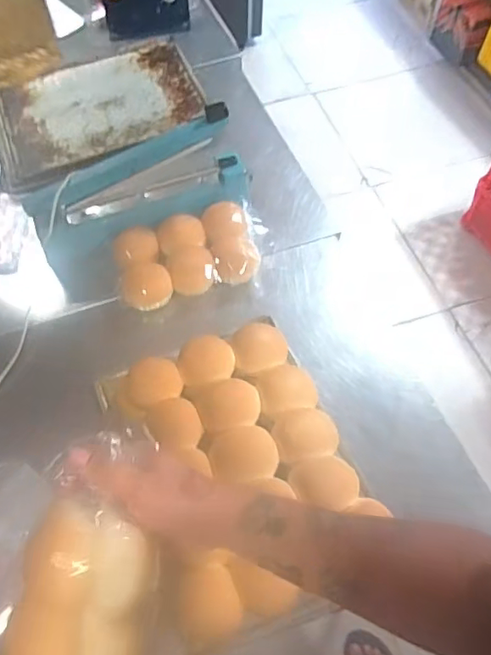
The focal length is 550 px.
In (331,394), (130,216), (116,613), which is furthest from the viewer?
(130,216)

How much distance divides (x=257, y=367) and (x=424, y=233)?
4.731ft

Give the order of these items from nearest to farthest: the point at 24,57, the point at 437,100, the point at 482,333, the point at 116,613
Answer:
the point at 24,57 → the point at 116,613 → the point at 482,333 → the point at 437,100

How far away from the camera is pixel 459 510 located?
806 mm

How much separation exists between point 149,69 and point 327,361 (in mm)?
849

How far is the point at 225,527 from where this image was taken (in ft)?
1.390

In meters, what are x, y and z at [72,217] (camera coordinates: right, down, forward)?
(-0.320, -0.201, 1.006)

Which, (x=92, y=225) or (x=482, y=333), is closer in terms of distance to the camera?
(x=92, y=225)

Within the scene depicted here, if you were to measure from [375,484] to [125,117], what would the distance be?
93.6 cm

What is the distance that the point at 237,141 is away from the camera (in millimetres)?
1286

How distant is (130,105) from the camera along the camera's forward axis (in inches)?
50.19

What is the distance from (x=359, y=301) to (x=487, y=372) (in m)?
0.461

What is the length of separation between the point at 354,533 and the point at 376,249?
1.736 m

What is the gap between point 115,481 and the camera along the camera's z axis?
16.21 inches

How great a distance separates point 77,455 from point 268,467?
1.317 feet

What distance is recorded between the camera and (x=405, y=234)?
6.851ft

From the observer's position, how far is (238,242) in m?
1.037

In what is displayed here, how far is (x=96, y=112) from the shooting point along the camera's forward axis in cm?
126.0

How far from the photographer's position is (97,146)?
1201 millimetres

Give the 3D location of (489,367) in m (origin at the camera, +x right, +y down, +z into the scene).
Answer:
(0.741, 0.127, 1.769)

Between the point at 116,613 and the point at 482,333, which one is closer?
the point at 116,613

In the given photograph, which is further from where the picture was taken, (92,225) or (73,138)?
(73,138)

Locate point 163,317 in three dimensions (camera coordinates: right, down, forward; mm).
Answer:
(-151, -17, 1001)
